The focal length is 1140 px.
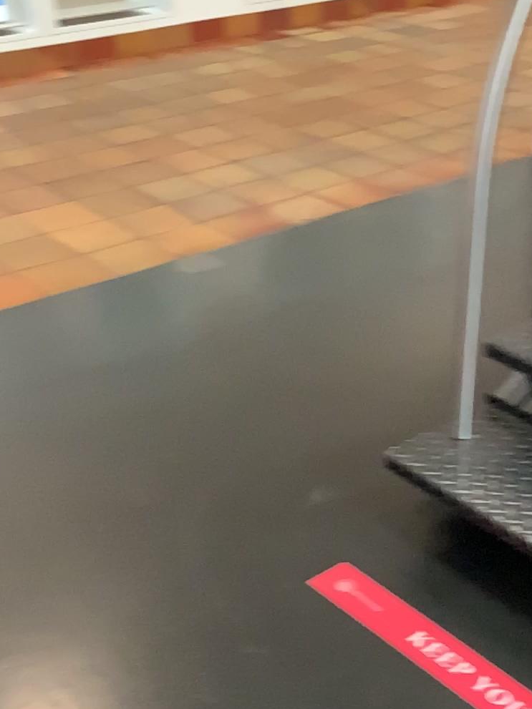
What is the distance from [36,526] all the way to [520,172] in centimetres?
289

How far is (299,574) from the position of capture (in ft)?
7.61

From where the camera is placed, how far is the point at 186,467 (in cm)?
270

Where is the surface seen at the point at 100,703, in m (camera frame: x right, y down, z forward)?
(-0.29, 0.62, 2.01)

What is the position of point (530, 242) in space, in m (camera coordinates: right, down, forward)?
(0.89, -0.38, 3.80)

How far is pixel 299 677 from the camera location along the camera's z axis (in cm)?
205

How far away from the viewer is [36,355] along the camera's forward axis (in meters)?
3.25

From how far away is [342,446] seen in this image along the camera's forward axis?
9.09ft

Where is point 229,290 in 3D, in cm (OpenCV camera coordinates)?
(-11, -20, 364)

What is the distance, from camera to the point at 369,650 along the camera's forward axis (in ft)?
6.92

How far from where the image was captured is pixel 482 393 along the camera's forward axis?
2.51m

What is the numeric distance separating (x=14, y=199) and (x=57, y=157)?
503mm

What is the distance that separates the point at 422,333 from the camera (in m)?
3.34

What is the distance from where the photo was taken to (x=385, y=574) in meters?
2.30
